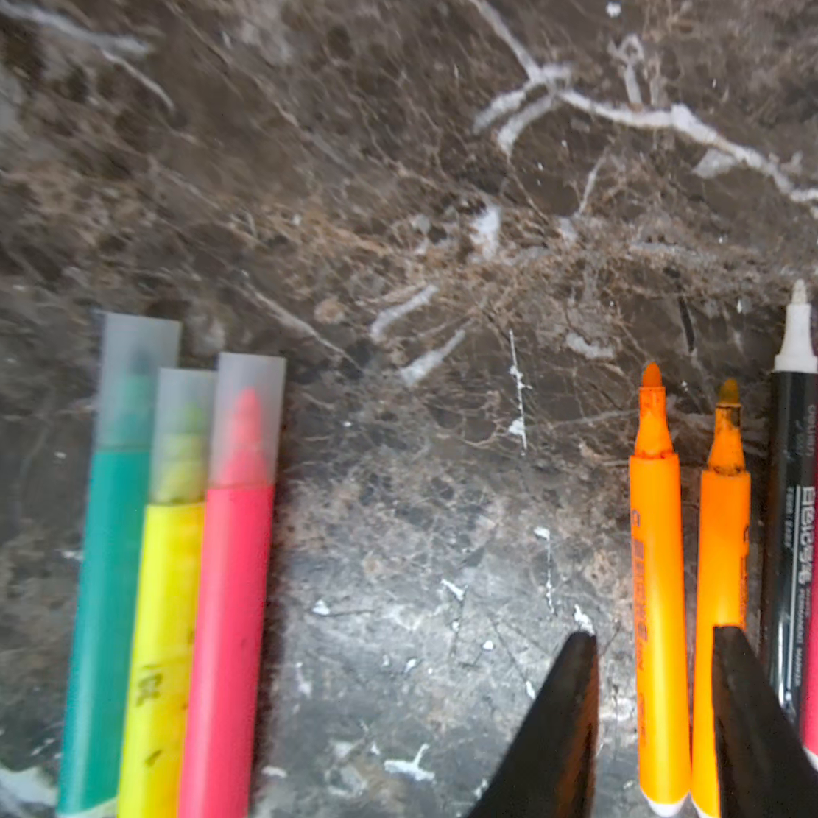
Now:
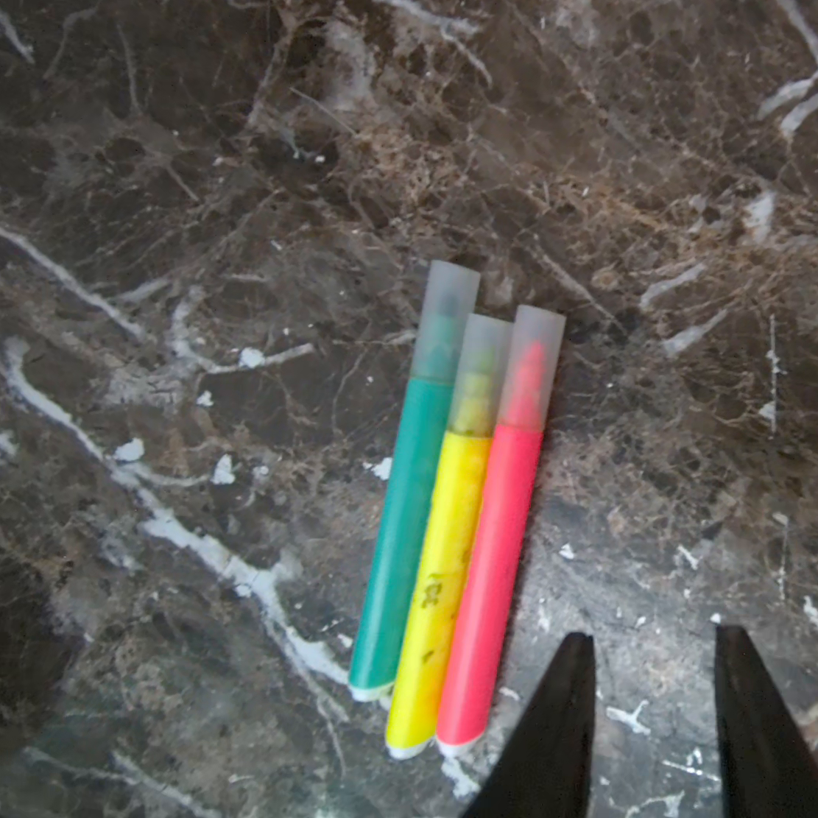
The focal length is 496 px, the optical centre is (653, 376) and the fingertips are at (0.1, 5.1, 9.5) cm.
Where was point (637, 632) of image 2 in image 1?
[408, 677]
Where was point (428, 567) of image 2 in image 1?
[141, 658]
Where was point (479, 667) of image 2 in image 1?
[222, 755]
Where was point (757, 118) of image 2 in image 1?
[472, 132]
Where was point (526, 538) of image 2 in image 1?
[271, 602]
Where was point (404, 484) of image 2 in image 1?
[103, 569]
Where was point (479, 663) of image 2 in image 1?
[221, 750]
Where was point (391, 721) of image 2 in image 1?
out of view
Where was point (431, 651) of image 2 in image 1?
[158, 751]
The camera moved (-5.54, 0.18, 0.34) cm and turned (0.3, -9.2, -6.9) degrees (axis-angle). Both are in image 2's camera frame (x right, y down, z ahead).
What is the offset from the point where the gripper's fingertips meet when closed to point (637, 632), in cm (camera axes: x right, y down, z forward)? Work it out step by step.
Same point in image 1: (408, 677)
Lens distortion: small
With the camera's turn undone = (408, 677) rotated by (-0.3, 9.2, 6.9) degrees = (468, 635)
Parallax in x = 468 - 637 = -169 px
Pixels from centre = 468 - 653 = -185 px
Depth = (focal length · move right - pixels from centre · move ahead) / parallax = (496 · (-5.54) - (-185) · 0.34) / (-169) = (-2747.84 - (-62.9)) / (-169) = -2684.94 / (-169) = 15.9 cm
Right of the camera ≈ -0.5 cm
Down from the camera ≈ 7.7 cm
Offset = (right, down, depth) - fingertips = (-0.5, 7.7, 15.9) - (0.1, 5.1, 9.5) = (-0.6, 2.6, 6.4) cm
Between the fingers? no
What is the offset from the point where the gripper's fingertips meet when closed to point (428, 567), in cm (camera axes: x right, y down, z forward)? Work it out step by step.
Same point in image 1: (141, 658)
Lens distortion: small
With the camera's turn undone = (141, 658) rotated by (-0.3, 9.2, 6.9) degrees = (258, 572)
Parallax in x = 258 - 428 = -170 px
Pixels from centre = 258 - 653 = -395 px
Depth = (focal length · move right - pixels from centre · move ahead) / parallax = (496 · (-5.54) - (-395) · 0.34) / (-170) = (-2747.84 - (-134.3)) / (-170) = -2613.54 / (-170) = 15.4 cm
Right of the camera ≈ -7.0 cm
Down from the camera ≈ 5.5 cm
Offset = (right, down, depth) - fingertips = (-7.0, 5.5, 15.4) - (0.1, 5.1, 9.5) = (-7.1, 0.4, 5.9) cm
Between the fingers? no
